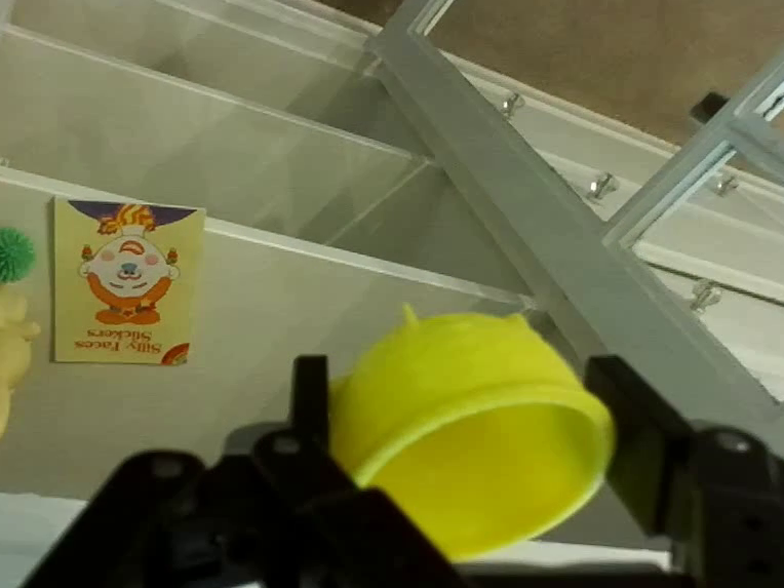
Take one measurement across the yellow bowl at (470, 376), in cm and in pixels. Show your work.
Real span ≈ 6.1 cm
Edges: (377, 343), (570, 516)
Span in pixels = √((570 - 377)² + (516 - 343)²) = 259 px
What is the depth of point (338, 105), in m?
1.131
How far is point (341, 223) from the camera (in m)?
0.909
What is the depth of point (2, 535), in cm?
25.0
